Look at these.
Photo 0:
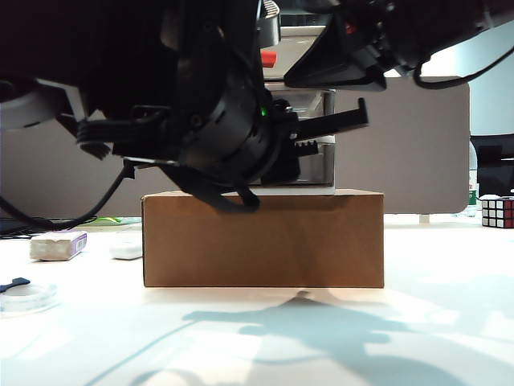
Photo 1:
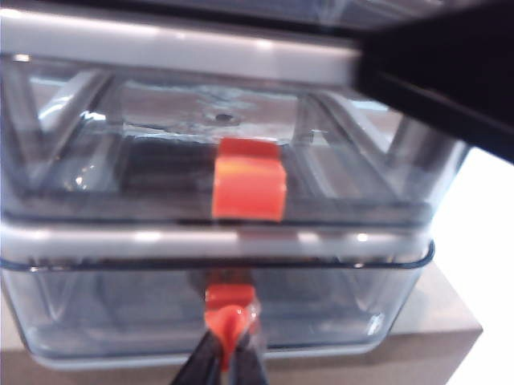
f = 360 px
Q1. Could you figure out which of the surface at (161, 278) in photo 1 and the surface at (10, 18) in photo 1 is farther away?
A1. It would be the surface at (161, 278) in photo 1.

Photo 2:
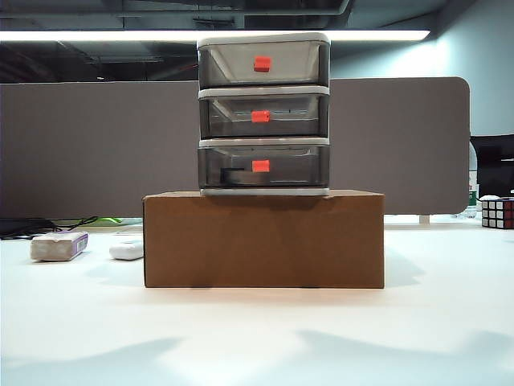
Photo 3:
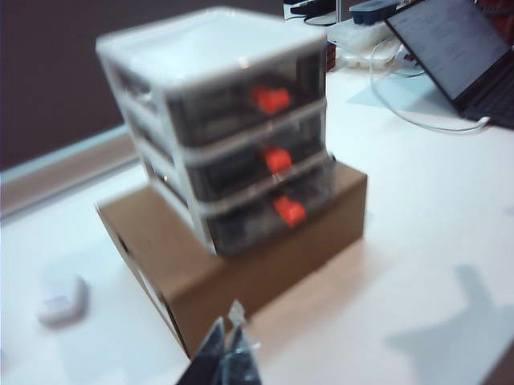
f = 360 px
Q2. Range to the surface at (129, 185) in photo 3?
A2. Somewhere near 57.8 cm.

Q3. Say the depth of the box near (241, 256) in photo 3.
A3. 32.0 cm, roughly.

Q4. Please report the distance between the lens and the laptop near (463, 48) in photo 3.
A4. It's 68.0 cm away.

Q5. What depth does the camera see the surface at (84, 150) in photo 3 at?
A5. Looks like 68.8 cm.

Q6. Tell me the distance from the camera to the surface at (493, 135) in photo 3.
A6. The depth is 56.9 cm.

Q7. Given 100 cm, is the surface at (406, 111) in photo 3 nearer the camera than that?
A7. yes

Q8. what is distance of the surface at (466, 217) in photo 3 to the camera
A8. Somewhere near 43.8 cm.

